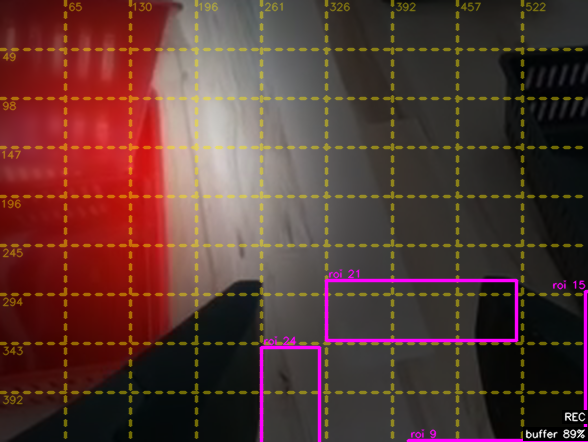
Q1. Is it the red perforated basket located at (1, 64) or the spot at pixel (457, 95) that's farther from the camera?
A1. spot at pixel (457, 95)

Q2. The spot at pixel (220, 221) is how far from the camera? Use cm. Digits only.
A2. 38.1

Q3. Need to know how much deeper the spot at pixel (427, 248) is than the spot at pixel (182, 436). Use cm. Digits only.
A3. 31.2

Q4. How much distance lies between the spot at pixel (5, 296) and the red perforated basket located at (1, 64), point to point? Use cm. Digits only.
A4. 17.5

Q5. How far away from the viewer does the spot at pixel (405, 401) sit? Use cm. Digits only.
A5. 32.8

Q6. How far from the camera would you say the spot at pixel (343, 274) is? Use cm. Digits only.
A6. 36.5

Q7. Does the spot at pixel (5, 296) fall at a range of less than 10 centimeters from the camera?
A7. nope

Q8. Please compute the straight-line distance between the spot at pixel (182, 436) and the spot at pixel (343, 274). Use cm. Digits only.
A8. 30.5

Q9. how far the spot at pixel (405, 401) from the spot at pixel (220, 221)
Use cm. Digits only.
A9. 13.2

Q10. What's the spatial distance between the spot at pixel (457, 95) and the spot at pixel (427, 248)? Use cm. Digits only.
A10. 11.7

